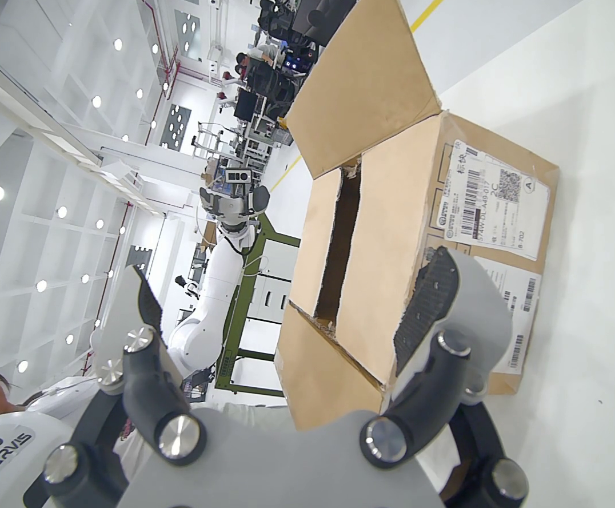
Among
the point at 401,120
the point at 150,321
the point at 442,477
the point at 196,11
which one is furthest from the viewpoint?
the point at 196,11

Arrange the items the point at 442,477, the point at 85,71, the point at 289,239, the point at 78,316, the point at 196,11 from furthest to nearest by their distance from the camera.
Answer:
1. the point at 78,316
2. the point at 196,11
3. the point at 85,71
4. the point at 289,239
5. the point at 442,477

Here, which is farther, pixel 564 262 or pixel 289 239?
pixel 289 239

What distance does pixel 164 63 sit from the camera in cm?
579.6

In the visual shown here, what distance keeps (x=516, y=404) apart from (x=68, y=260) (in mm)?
7387

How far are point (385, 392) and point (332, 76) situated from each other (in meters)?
0.337

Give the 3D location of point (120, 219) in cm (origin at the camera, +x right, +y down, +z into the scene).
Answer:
(-487.0, -89.6, 667.0)

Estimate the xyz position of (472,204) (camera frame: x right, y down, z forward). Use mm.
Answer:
(140, -42, 235)

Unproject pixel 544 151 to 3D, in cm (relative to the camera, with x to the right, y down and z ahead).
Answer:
(25.8, -11.1, 28.8)

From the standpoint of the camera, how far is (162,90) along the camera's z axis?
19.523ft

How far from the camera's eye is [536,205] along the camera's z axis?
26.5 cm

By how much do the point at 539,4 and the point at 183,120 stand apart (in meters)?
6.736

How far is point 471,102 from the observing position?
0.399m

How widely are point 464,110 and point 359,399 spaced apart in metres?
0.432

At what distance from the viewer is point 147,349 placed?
74mm

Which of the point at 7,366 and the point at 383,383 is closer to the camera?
the point at 383,383

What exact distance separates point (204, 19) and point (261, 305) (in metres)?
6.405

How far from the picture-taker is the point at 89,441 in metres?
0.061

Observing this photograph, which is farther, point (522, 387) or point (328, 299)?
point (328, 299)

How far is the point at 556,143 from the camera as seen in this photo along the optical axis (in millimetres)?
277

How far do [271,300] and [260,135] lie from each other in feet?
11.898

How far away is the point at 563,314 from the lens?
0.813ft

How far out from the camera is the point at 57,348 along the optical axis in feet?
17.630
